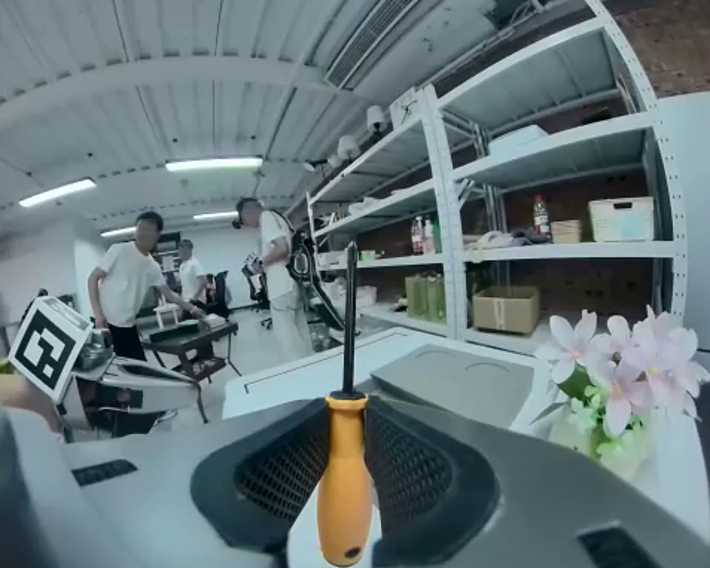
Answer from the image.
Operator: What depth does the camera see point <395, 205> at? (in meters)
Robot: 1.593 metres
Operator: From the camera's point of view, is point <207, 214> or point <194, 136> farther away?
Robot: point <207, 214>
Operator: screwdriver visible? (yes/no)
Robot: yes
